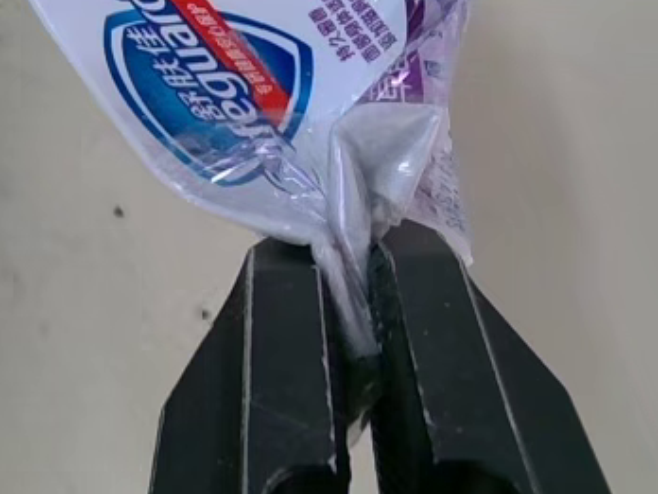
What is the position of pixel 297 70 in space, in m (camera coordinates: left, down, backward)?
(0.005, -0.026, -0.109)

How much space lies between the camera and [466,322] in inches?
2.81

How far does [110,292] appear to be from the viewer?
163mm

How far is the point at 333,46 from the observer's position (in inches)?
4.40

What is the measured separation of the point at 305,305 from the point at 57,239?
107 millimetres

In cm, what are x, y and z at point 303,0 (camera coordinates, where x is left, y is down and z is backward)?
(0.4, -3.9, -11.6)

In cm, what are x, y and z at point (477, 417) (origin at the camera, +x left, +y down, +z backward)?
(-1.2, 1.4, -6.4)

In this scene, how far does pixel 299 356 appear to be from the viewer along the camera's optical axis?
67 millimetres

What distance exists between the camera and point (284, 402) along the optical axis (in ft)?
0.210

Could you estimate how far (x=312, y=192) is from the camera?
0.094 m

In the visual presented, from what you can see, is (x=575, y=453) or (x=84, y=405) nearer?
(x=575, y=453)

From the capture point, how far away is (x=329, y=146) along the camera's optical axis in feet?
0.320

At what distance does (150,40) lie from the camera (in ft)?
0.358

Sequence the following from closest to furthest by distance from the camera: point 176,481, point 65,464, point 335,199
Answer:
point 176,481, point 335,199, point 65,464

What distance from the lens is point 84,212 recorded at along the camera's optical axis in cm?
16.4

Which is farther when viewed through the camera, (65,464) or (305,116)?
(65,464)

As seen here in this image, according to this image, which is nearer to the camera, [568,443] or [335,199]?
[568,443]

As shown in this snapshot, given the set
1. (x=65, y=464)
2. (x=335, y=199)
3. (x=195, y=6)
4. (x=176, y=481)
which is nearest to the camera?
(x=176, y=481)

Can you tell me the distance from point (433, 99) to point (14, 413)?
10.9 centimetres

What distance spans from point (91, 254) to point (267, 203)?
8.4cm

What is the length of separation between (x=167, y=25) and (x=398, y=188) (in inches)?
1.78

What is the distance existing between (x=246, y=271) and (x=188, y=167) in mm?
27
